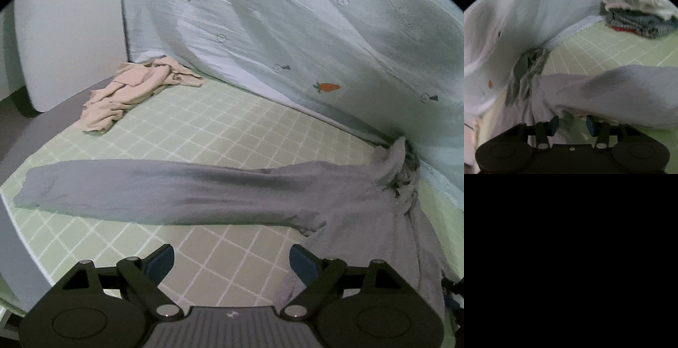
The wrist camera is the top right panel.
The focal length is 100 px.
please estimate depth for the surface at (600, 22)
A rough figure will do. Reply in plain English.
Along the camera's viewing axis, the surface at (600, 22) is 354 millimetres out.

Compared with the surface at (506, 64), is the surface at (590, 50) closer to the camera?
Yes.

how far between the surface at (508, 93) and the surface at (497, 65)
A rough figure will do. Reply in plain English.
distance from the surface at (508, 93) to the surface at (497, 65) is roughly 198 millimetres

